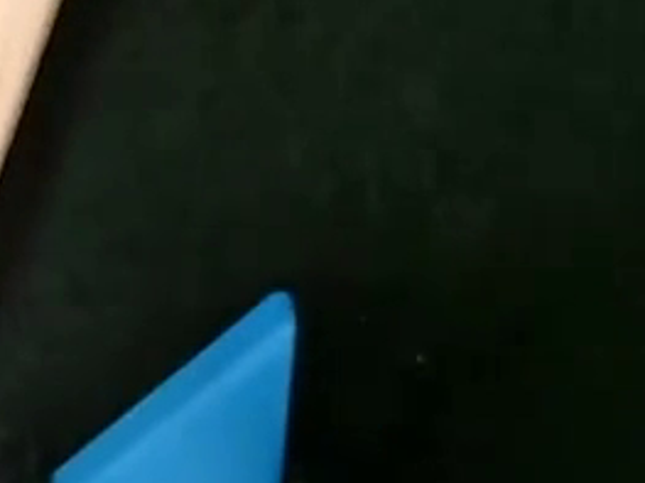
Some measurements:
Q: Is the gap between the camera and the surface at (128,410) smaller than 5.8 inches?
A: Yep
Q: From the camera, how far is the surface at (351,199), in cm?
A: It's 10.6 centimeters away.
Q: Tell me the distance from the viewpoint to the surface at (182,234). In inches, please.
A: It's roughly 4.2 inches from the lens.
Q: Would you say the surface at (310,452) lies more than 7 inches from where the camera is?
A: Nope
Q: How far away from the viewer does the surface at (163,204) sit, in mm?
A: Close to 104 millimeters.
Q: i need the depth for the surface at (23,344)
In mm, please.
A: About 108 millimeters.
